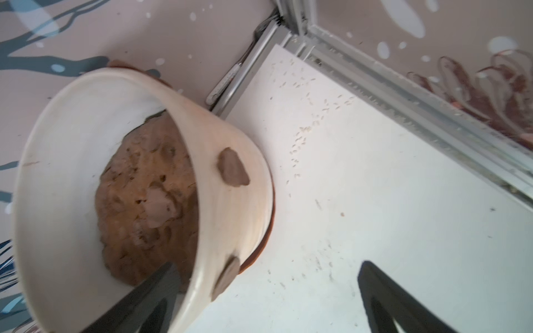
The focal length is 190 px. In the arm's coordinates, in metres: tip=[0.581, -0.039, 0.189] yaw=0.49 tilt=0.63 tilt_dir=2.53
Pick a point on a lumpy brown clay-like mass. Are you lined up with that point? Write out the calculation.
Lumpy brown clay-like mass: at (145, 200)
Where the gripper would land if lowered vertically: (307, 216)
Error right in the picture ≈ -0.154 m
Error up in the picture ≈ 0.024 m
Picture right, in the arm's axes = (cos(yaw), sin(yaw)) = (cos(0.49), sin(0.49)) = (0.882, 0.471)
Picture up, in the arm's axes = (-sin(yaw), cos(yaw)) = (-0.471, 0.882)
Move = error right × picture right + error up × picture up = -0.154 × (0.882, 0.471) + 0.024 × (-0.471, 0.882) = (-0.147, -0.051) m
Goal = tip + move = (0.581, -0.039) + (-0.147, -0.051) = (0.434, -0.090) m
Length of the move = √((-0.147)² + (-0.051)²) = 0.156 m
Lined up (within 0.02 m)? 0.156 ≥ 0.02, so no
